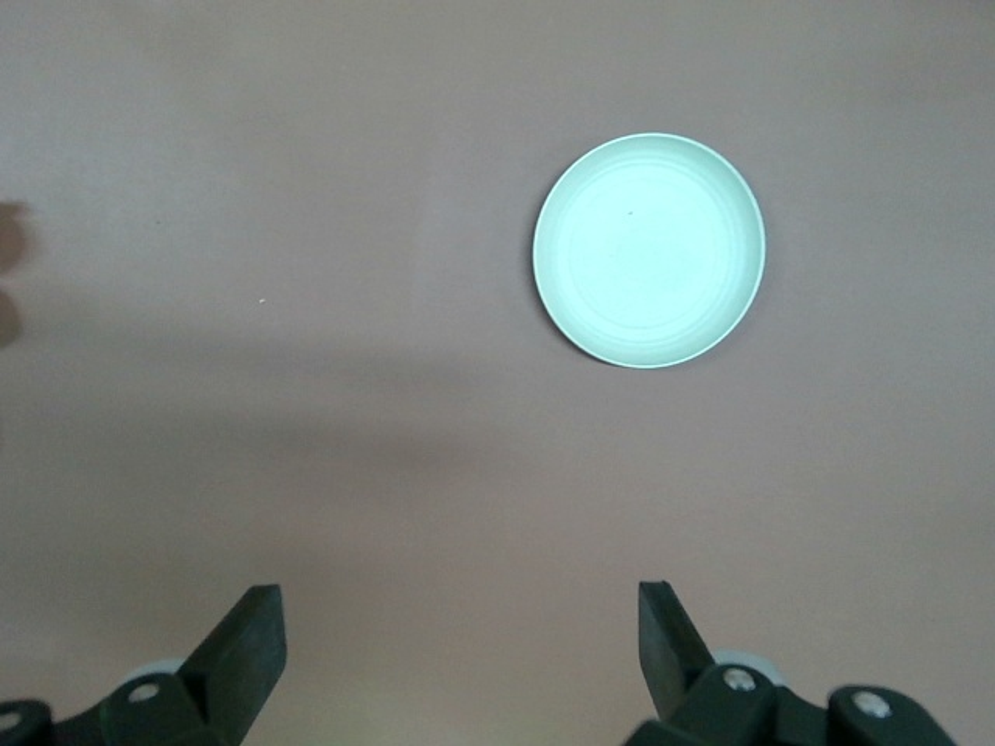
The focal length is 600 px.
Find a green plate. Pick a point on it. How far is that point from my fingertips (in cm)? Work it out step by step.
Where the fingertips would meet: pixel (461, 594), depth ≈ 16.4 cm
Green plate: pixel (649, 249), depth ≈ 59.8 cm
Forward = object depth - fingertip depth = 59.8 - 16.4 = 43.4 cm
Right of the fingertips ≈ 15.8 cm
Down from the fingertips ≈ -18.5 cm
Straight-line distance = √(forward² + right² + down²) = √(43.4² + 15.8² + (-18.5)²) = 49.8 cm
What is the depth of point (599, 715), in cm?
67.3
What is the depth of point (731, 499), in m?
0.634
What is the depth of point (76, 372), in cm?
63.2
